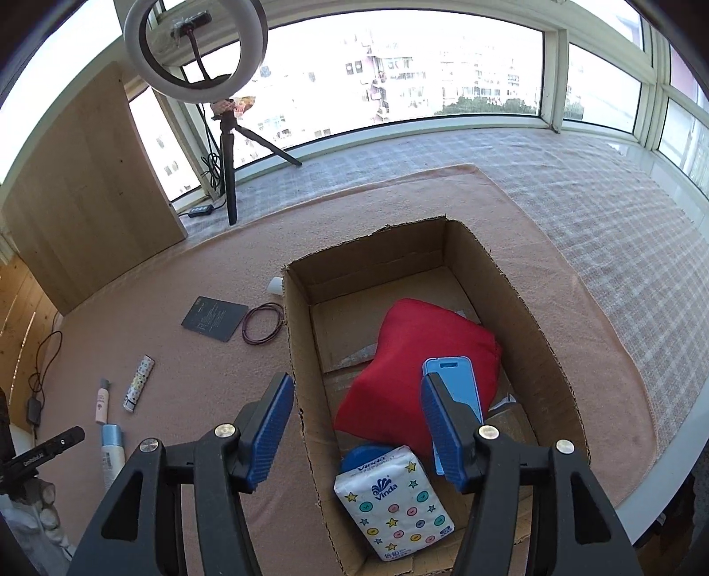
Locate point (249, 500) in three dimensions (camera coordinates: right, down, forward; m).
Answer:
(-0.094, 0.169, 0.184)

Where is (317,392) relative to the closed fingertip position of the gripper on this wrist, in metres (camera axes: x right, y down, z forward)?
(-0.032, 0.031, 0.080)

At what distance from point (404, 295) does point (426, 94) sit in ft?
1.716

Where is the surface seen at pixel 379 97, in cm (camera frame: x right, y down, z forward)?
(5.2, -45.5, 46.3)

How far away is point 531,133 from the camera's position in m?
0.485

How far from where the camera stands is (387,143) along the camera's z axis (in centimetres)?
49.8

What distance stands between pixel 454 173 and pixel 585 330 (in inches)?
12.22

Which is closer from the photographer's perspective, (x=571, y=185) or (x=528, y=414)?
(x=528, y=414)

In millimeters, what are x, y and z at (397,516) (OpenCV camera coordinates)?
(25, 127, 130)

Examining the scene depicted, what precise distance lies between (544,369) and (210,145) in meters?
0.614

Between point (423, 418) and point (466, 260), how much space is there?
152mm

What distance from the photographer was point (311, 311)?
277mm

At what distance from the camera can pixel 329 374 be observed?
238 millimetres

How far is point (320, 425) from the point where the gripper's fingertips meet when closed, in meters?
0.079

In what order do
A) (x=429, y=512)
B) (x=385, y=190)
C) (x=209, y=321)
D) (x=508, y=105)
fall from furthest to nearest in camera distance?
(x=508, y=105) → (x=385, y=190) → (x=209, y=321) → (x=429, y=512)

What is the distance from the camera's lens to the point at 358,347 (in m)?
0.247

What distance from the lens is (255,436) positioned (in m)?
0.073

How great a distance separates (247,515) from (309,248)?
31.0 cm

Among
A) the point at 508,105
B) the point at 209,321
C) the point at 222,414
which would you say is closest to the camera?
the point at 222,414

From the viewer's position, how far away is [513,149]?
1.417 ft

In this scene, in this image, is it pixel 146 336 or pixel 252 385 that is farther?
pixel 146 336

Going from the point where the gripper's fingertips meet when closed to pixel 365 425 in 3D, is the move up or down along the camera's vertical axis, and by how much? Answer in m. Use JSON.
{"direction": "down", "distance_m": 0.041}

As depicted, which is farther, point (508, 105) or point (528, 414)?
point (508, 105)

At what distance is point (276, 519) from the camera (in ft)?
0.567

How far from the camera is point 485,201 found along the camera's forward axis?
0.340 meters

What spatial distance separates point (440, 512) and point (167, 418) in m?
0.289

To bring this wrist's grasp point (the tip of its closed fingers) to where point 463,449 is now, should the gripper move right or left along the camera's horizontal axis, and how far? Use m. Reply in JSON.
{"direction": "right", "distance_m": 0.030}
